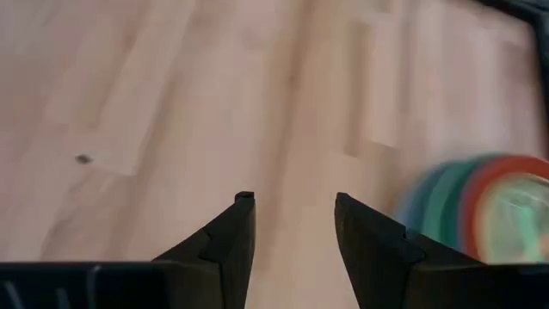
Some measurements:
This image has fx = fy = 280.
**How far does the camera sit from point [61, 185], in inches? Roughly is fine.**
In camera coordinates, point [61, 185] has a depth of 9 inches.

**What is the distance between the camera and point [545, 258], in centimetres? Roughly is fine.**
Point [545, 258] has a depth from the camera of 29 centimetres.

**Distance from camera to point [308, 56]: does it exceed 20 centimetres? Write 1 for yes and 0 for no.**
1

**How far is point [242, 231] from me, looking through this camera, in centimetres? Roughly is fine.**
Measured from the camera, point [242, 231] is 7 centimetres away.

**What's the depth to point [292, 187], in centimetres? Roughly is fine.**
Point [292, 187] sits 29 centimetres from the camera.

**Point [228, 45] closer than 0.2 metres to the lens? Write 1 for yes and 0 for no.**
0

